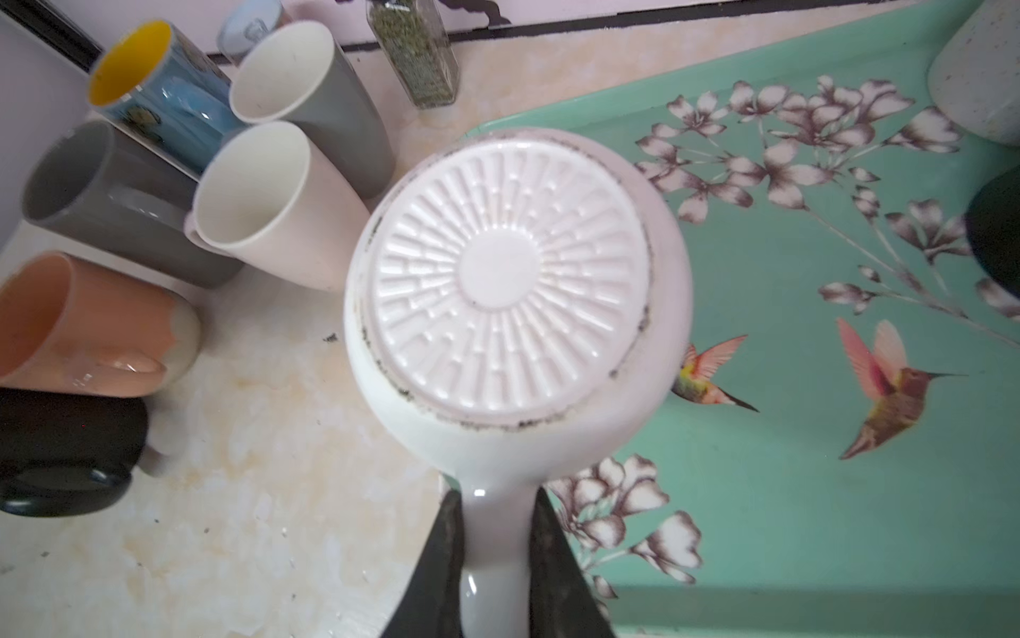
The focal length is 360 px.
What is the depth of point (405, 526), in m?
0.23
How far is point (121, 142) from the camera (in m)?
0.25
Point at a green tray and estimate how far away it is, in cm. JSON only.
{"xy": [869, 543], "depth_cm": 16.5}
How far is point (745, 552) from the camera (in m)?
0.17
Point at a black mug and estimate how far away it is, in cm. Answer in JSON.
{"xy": [72, 439], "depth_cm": 25.6}
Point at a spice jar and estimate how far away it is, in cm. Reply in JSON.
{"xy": [405, 23], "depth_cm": 26.3}
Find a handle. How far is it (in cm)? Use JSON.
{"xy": [497, 508], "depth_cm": 7.7}
